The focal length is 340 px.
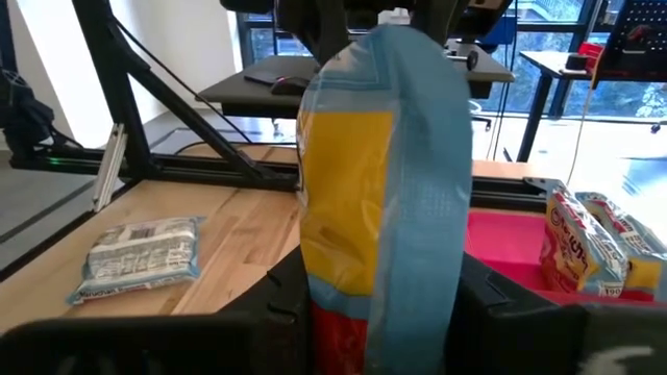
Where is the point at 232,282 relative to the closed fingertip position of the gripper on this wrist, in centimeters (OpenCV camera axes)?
(-14.0, 9.6, 29.6)

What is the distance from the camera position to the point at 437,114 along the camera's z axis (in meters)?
0.067

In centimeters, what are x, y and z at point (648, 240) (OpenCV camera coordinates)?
(28.0, 4.8, 30.3)

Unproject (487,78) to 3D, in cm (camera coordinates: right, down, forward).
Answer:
(32.9, -24.5, 75.2)

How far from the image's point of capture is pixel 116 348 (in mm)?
36

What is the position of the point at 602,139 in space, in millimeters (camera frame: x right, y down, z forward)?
(2431, -451, 3090)

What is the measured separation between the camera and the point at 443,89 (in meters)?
0.068

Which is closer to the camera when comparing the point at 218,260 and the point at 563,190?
the point at 563,190

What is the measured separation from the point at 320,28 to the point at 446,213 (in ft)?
0.484

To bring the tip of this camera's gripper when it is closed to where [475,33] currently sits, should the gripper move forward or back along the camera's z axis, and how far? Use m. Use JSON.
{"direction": "forward", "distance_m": 0.137}

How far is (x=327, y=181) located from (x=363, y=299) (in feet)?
0.087

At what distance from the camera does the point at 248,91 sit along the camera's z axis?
0.915 metres

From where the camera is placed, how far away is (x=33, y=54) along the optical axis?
2.194 m

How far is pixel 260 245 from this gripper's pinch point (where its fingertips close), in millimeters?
382

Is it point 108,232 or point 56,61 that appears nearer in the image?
point 108,232

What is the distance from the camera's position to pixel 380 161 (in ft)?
0.228

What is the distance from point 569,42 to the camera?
3023mm

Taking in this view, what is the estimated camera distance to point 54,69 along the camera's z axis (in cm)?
232.0

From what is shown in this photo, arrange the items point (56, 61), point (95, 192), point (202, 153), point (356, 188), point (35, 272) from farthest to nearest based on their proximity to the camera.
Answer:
point (56, 61) → point (202, 153) → point (95, 192) → point (35, 272) → point (356, 188)

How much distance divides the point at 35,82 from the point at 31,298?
2717 mm

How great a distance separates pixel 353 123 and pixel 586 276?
330 mm

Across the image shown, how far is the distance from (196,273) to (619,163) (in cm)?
329.5

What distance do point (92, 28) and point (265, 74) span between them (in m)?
0.586

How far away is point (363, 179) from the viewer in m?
0.071

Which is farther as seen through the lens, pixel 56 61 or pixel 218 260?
pixel 56 61

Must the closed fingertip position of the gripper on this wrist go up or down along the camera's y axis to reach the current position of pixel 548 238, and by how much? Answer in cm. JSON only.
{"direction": "down", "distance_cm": 3.8}

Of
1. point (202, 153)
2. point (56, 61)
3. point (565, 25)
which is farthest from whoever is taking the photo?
point (565, 25)
